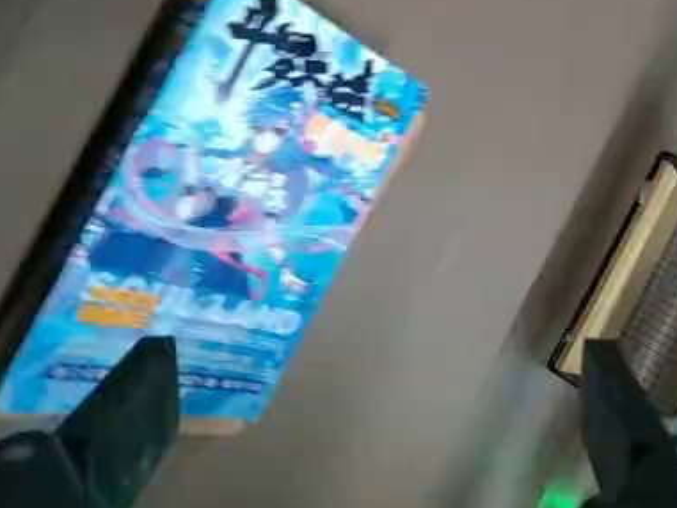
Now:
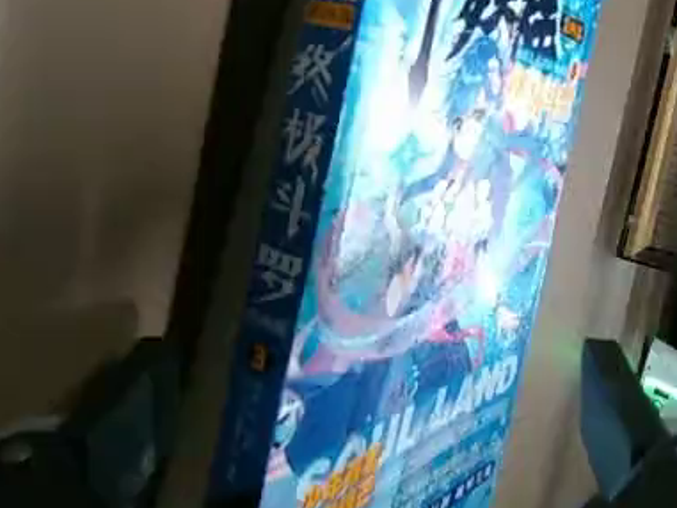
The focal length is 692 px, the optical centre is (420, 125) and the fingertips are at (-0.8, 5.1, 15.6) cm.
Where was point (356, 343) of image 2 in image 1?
[150, 219]
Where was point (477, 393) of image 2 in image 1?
[254, 319]
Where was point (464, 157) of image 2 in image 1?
[262, 152]
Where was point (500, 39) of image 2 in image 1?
[305, 93]
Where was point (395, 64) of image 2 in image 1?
[204, 77]
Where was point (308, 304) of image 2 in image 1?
[119, 178]
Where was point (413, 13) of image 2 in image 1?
[224, 56]
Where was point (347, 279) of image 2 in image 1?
[149, 178]
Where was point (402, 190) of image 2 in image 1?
[201, 149]
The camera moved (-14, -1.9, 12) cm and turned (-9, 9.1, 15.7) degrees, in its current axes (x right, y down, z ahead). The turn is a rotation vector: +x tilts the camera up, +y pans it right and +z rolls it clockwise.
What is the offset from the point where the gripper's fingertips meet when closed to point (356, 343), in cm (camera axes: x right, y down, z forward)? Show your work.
Same point in image 1: (150, 219)
Lens distortion: small
With the camera's turn undone = (150, 219) rotated by (9, -9.1, -15.7) degrees = (45, 203)
Shift in x = 45 - 356 = -311 px
Pixels from centre = 45 - 420 = -375 px
Depth = (focal length * move right - pixels from centre * move ahead) / shift = (692 * (-14) - (-375) * 12) / (-311) = (-9688 - (-4500)) / (-311) = -5188 / (-311) = 16.7 cm
Right of the camera = (x - centre x) * depth / focal length = (356 - 420) * 16.7 / 692 = -1.5 cm
Down from the camera = (y - centre y) * depth / focal length = (343 - 125) * 16.7 / 692 = 5.3 cm
Offset = (right, down, depth) - fingertips = (-1.5, 5.3, 16.7) - (-0.8, 5.1, 15.6) = (-0.7, 0.2, 1.1) cm
Between the fingers? maybe
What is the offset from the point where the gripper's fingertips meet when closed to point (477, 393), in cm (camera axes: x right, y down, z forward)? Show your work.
Same point in image 1: (254, 319)
Lens distortion: small
With the camera's turn undone = (254, 319) rotated by (9, -9.1, -15.7) degrees = (188, 266)
Shift in x = 188 - 477 = -289 px
Pixels from centre = 188 - 420 = -232 px
Depth = (focal length * move right - pixels from centre * move ahead) / shift = (692 * (-14) - (-232) * 12) / (-289) = (-9688 - (-2784)) / (-289) = -6904 / (-289) = 23.9 cm
Right of the camera = (x - centre x) * depth / focal length = (477 - 420) * 23.9 / 692 = 2.0 cm
Down from the camera = (y - centre y) * depth / focal length = (393 - 125) * 23.9 / 692 = 9.3 cm
Offset = (right, down, depth) - fingertips = (2.0, 9.3, 23.9) - (-0.8, 5.1, 15.6) = (2.8, 4.2, 8.3) cm
Between the fingers? no
